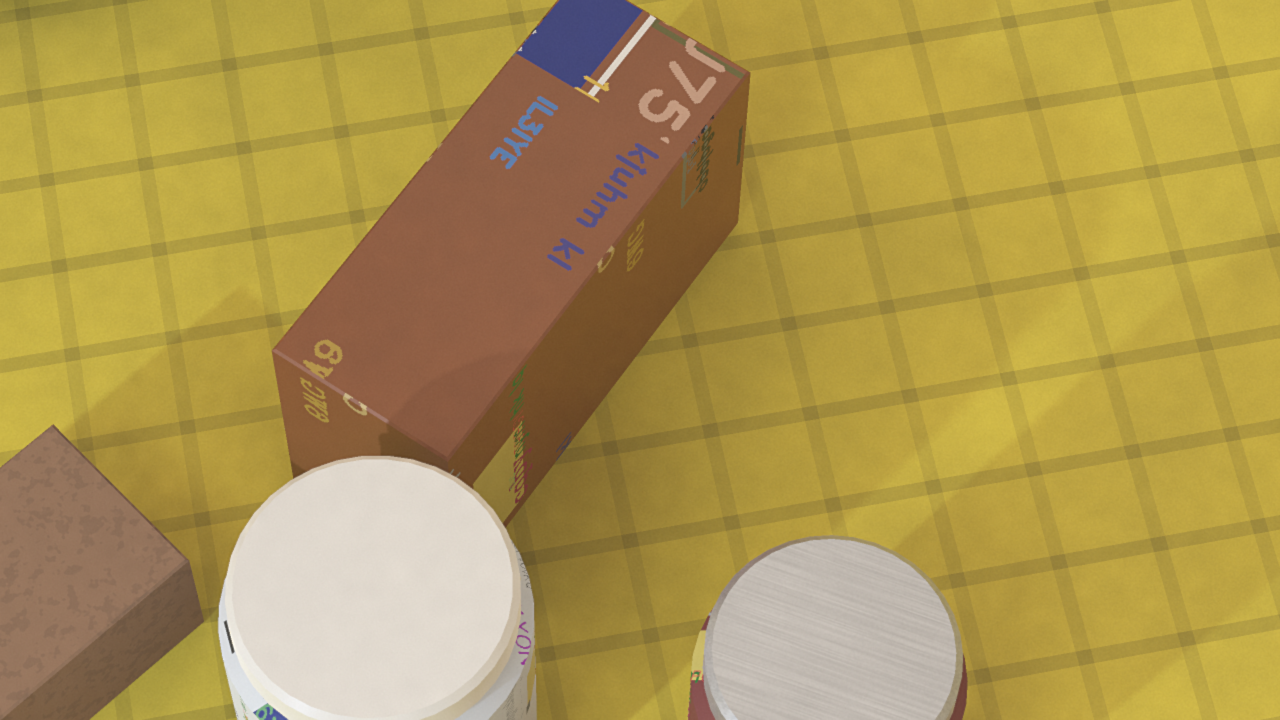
the jar at <378, 601> depth value ... 0.931 m
the box at <524, 257> z distance from camera ... 1.008 m
est. distance point <221, 239> to the jar at <378, 601> ... 0.218 m
point <784, 694> distance from lens ... 0.932 m
distance the box at <524, 257> to point <1118, 413> ... 0.202 m
